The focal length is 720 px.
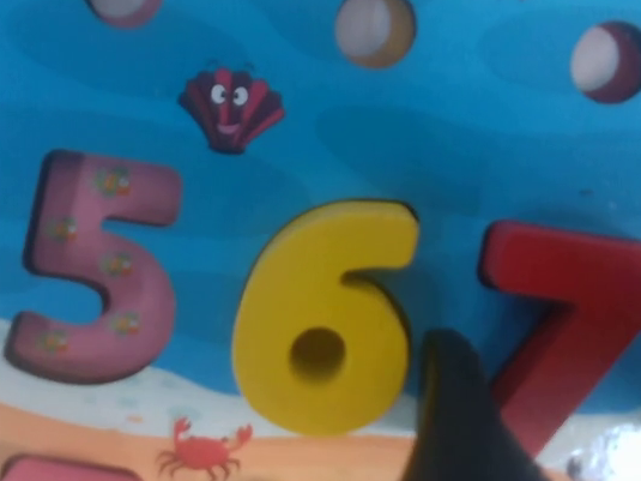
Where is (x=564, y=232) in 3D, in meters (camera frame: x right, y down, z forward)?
(0.041, -0.001, 0.123)

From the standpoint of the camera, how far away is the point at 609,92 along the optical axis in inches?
4.81

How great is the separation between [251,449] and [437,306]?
0.142 feet

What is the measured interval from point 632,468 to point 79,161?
11.3 centimetres

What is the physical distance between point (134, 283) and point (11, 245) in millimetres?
22

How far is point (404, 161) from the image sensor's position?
0.124 m

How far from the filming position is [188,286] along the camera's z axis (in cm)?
12.8

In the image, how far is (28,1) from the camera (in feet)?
0.388

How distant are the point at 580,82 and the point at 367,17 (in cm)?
3.7

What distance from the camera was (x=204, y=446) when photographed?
134mm

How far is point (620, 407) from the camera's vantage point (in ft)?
0.433

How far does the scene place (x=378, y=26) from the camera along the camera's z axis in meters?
0.120

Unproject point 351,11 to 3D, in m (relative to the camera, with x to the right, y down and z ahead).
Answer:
(0.005, -0.038, 0.119)

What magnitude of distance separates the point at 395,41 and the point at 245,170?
0.033m

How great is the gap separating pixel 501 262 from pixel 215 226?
0.161ft

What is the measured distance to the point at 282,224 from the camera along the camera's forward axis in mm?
126

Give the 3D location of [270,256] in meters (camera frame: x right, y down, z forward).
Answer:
(-0.008, 0.003, 0.119)

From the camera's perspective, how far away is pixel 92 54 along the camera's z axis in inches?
4.73
